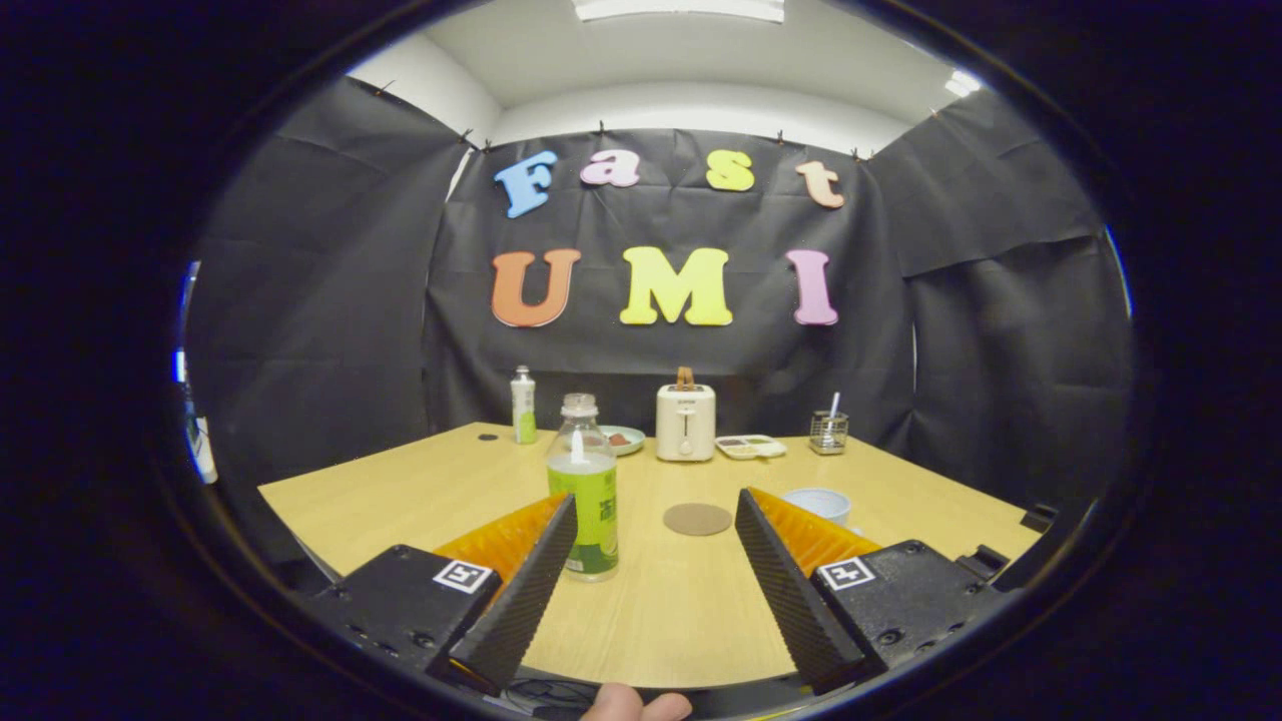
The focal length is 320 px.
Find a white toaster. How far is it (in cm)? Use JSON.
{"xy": [685, 423], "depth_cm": 66.1}
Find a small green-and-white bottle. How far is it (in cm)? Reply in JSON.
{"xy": [523, 404], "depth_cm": 73.5}
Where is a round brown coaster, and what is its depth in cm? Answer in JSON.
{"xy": [697, 520], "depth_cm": 38.1}
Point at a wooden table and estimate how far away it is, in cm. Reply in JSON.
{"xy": [402, 491], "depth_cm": 34.6}
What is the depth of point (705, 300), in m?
0.979
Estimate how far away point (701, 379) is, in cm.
95.8
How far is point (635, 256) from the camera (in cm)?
100.5
